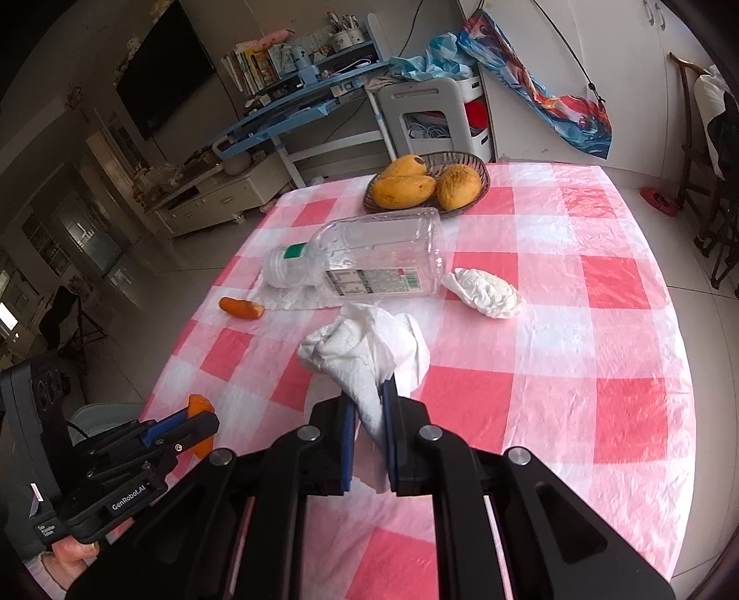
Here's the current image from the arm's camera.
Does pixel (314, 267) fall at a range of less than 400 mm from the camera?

Yes.

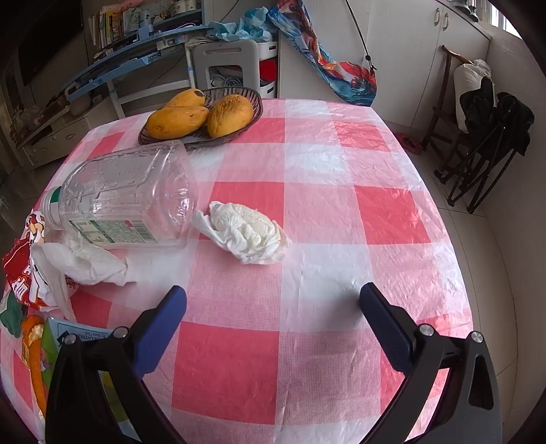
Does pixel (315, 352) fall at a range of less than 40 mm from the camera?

No.

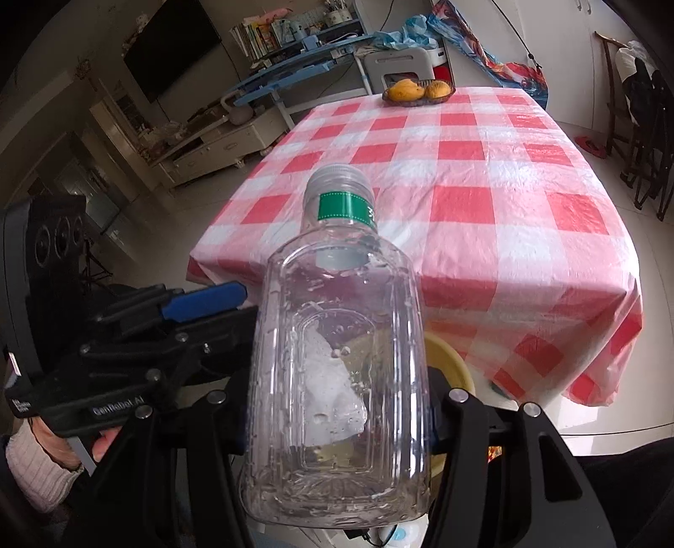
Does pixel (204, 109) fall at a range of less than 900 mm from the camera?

No.

